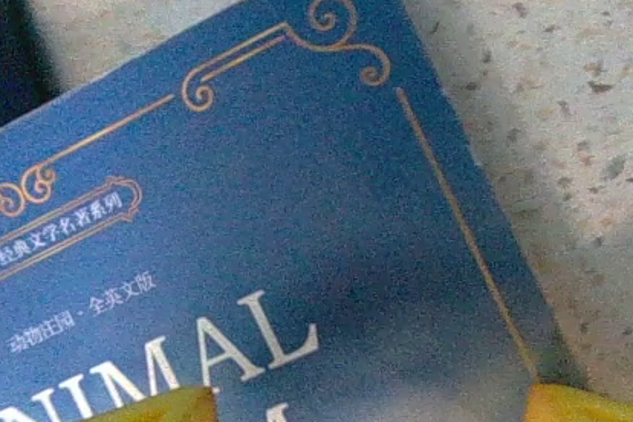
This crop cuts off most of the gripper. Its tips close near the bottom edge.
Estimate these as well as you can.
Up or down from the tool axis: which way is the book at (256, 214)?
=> It's up.
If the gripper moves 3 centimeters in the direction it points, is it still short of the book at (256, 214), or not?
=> no
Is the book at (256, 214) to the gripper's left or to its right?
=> Left, as far as I can tell.
